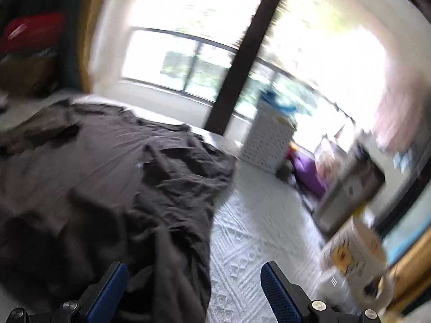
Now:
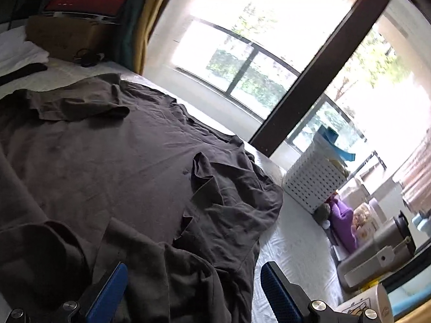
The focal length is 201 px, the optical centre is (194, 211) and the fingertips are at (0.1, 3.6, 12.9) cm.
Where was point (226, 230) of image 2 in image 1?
[176, 199]
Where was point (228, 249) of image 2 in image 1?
[180, 212]
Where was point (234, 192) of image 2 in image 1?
[184, 168]
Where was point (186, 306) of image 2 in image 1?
[141, 261]
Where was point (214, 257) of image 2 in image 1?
[168, 222]
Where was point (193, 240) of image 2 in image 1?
[145, 211]
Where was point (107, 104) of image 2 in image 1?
[59, 127]
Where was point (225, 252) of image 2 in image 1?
[177, 216]
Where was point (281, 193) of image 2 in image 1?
[233, 160]
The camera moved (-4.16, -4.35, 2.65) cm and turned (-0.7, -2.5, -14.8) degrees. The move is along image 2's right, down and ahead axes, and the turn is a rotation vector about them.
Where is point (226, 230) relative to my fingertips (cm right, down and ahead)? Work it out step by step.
Match in image 1: (176, 199)
Lens distortion: small
With the camera's turn undone = (176, 199) rotated by (0.7, 2.5, 14.8) degrees = (189, 194)
Shift in x = 189 - 226 = -37 px
Pixels from centre = 189 - 194 = -5 px
Depth = (focal length * move right - pixels from centre * move ahead) / shift = (201 * (-4.16) - (-5) * 2.65) / (-37) = (-836.16 - (-13.25)) / (-37) = -822.91 / (-37) = 22.2 cm
Right of the camera = (x - centre x) * depth / focal length = (226 - 194) * 22.2 / 201 = 3.5 cm
Down from the camera = (y - centre y) * depth / focal length = (230 - 211) * 22.2 / 201 = 2.1 cm
From the fingertips = (right, down, depth) - fingertips = (3.5, 2.1, 22.2) - (0.1, 3.6, 12.9) = (3.4, -1.5, 9.3) cm
Between the fingers? no
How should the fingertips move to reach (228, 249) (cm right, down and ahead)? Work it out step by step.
Match in image 1: (180, 212)
Lens distortion: small
With the camera's turn undone = (180, 212) rotated by (0.7, 2.5, 14.8) degrees = (189, 207)
Shift in y = 207 - 249 = -42 px
Pixels from centre = 207 - 211 = -4 px
Depth = (focal length * move down - pixels from centre * move ahead) / shift = (201 * (-4.35) - (-4) * 2.65) / (-42) = (-874.35 - (-10.6)) / (-42) = -863.75 / (-42) = 20.6 cm
Right of the camera = (x - centre x) * depth / focal length = (228 - 194) * 20.6 / 201 = 3.5 cm
Down from the camera = (y - centre y) * depth / focal length = (249 - 211) * 20.6 / 201 = 3.9 cm
From the fingertips = (right, down, depth) - fingertips = (3.5, 3.9, 20.6) - (0.1, 3.6, 12.9) = (3.4, 0.3, 7.7) cm
Between the fingers? no
